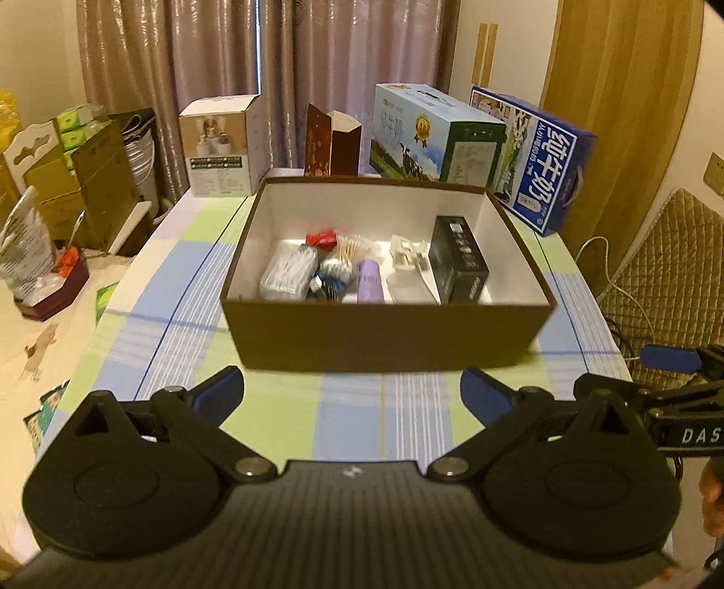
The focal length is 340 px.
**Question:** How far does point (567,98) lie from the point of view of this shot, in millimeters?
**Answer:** 541 millimeters

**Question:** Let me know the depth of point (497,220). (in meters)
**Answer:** 0.446 meters

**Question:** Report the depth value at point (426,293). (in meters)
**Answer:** 0.463 meters

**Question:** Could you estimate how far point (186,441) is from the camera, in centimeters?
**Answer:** 6.6 centimeters

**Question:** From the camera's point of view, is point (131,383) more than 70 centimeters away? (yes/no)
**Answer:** No

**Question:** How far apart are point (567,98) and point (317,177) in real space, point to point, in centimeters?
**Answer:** 58.5 centimeters

